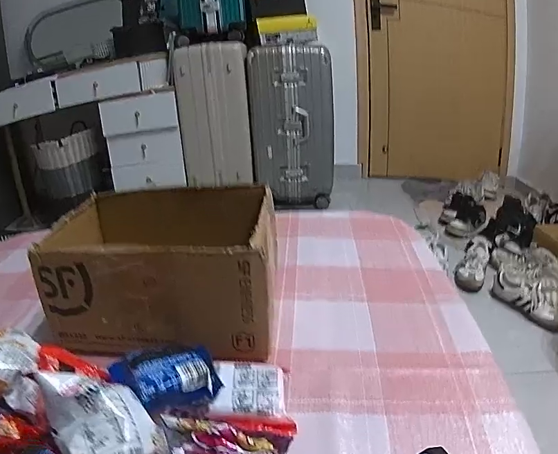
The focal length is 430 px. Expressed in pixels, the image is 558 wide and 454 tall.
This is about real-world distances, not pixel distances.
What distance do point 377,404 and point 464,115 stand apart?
2404 millimetres

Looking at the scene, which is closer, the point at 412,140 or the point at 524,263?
the point at 524,263

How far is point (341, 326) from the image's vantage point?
396 millimetres

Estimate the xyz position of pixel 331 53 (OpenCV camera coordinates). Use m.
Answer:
(0.293, -0.943, 2.147)

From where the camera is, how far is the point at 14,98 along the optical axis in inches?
63.26

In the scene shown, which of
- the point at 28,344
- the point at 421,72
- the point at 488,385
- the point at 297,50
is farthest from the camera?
the point at 421,72

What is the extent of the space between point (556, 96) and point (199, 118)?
1865 mm

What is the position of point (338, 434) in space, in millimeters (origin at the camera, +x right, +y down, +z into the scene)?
(47, 148, 283)

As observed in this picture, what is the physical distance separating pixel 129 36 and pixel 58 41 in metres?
0.588

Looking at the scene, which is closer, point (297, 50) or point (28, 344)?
point (28, 344)

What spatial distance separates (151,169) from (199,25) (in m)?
0.680

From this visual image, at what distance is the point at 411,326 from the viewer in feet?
1.305

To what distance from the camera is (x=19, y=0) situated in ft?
5.873

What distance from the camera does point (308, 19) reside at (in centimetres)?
175.3

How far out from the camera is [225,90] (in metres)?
1.726

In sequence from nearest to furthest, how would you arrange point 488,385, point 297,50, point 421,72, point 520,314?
point 488,385, point 520,314, point 297,50, point 421,72

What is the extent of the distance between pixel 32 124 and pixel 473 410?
2.222 meters

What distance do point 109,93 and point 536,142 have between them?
89.38 inches

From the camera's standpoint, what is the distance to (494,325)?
1.149 m

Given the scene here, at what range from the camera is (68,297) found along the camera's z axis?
0.321 meters

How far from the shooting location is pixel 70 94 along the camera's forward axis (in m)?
1.655

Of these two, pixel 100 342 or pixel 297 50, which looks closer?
pixel 100 342

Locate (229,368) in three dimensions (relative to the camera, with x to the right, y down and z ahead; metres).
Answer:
(-0.036, 0.103, 0.299)
